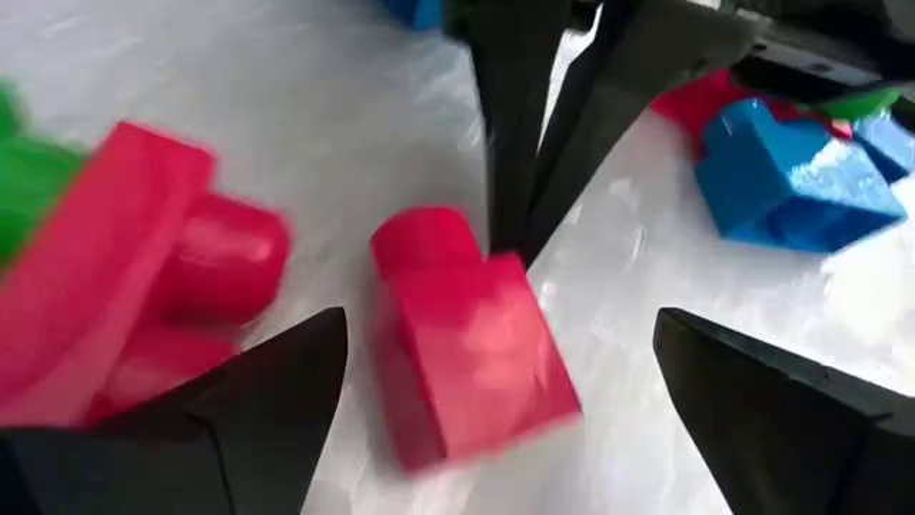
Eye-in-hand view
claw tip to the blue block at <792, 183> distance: 13.1 cm.
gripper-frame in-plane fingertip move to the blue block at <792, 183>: 11.0 cm right; 2.3 cm up.
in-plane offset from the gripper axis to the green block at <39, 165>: 9.0 cm left; 4.2 cm up.
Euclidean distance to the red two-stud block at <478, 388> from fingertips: 2.3 cm.
